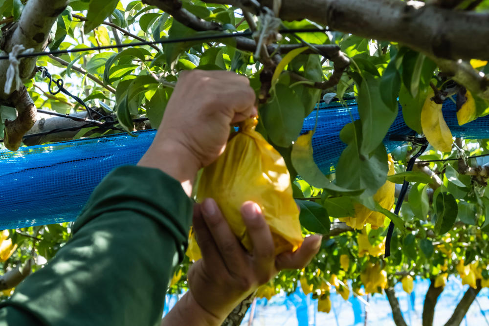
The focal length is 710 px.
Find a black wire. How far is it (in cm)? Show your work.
Pixel: (401, 198)
Endpoints: (384, 256), (425, 138)
Size in the image = √((425 - 384)² + (256 - 138)²) = 125 px
Real size ≈ 23.8 cm
Depth = focal length × real size / size in the image = 710 × 23.8 / 125 = 135.2 cm
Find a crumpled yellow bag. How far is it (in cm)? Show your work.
Pixel: (253, 185)
Endpoints: (228, 141), (289, 249)
Size in the image = √((289 - 228)² + (249 - 141)²) = 124 px
Real size ≈ 13.9 cm
Depth = focal length × real size / size in the image = 710 × 13.9 / 124 = 79.6 cm
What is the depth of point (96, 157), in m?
1.454
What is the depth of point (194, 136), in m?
0.755
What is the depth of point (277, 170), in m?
0.800
